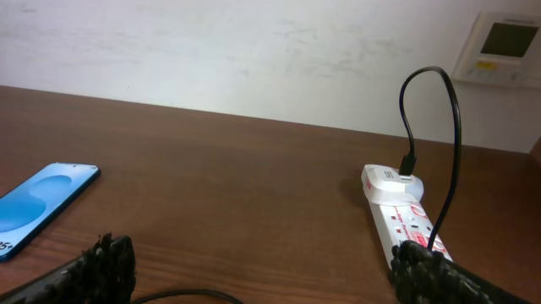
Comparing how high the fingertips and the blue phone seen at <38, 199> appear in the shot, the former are lower.
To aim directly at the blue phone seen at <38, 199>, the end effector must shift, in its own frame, down.
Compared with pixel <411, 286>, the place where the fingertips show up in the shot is higher.
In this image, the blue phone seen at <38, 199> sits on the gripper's left.
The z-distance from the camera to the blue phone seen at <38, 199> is 323 millimeters.
